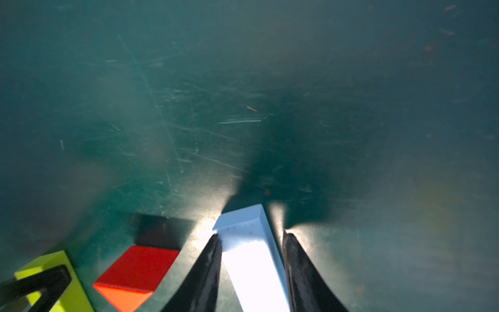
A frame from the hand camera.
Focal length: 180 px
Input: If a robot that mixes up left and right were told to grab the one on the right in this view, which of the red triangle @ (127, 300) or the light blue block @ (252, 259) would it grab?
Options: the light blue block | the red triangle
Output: the red triangle
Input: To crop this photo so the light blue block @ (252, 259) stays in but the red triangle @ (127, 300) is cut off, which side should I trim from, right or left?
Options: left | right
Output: left
